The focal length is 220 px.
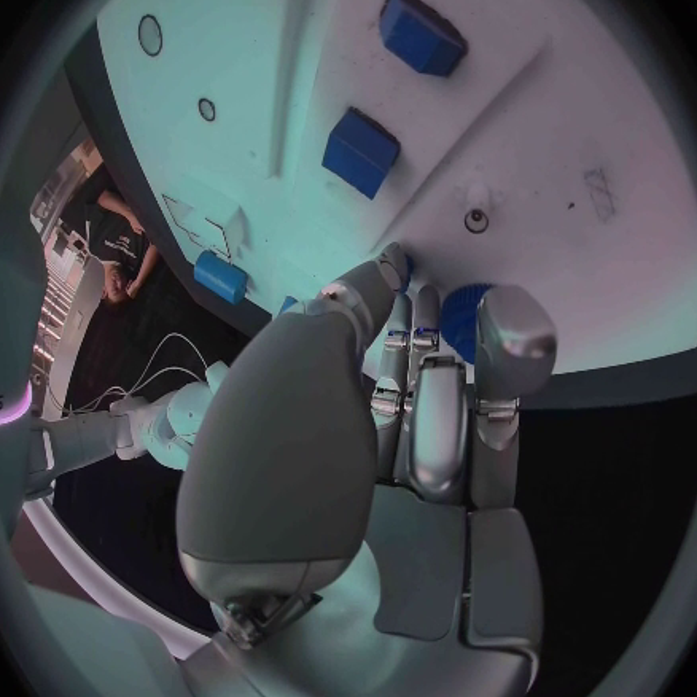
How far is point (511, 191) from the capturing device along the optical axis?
2.41 inches

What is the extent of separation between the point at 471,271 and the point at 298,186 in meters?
0.100

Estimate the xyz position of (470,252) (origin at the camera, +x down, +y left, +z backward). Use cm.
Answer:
(-3.9, -6.1, -9.4)

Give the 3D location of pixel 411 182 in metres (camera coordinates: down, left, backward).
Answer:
(-0.054, -0.025, -0.075)

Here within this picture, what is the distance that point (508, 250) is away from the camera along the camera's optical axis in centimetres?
8.1

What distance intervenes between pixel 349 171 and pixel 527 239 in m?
0.080

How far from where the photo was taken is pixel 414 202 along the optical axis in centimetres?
8.8

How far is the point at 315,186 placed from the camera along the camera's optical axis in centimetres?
9.7

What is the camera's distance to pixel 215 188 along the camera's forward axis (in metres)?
0.128

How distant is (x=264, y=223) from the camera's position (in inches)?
5.70

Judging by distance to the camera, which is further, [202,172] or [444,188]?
[202,172]

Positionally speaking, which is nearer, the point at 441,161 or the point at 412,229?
the point at 441,161

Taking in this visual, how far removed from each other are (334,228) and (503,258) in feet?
0.304

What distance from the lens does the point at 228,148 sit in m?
0.091

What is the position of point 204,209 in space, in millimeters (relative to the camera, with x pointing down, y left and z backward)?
(-85, 108, -128)

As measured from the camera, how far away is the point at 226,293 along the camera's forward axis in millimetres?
219

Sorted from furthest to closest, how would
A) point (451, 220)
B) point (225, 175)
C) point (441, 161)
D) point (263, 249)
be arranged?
point (263, 249) → point (225, 175) → point (451, 220) → point (441, 161)

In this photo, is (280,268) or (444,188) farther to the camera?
(280,268)

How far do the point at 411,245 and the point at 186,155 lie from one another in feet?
0.523

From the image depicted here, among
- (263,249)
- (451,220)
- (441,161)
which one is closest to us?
(441,161)

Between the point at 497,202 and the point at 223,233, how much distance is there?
170 millimetres

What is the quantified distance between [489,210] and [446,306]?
0.189 ft

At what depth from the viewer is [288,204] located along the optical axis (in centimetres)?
12.1
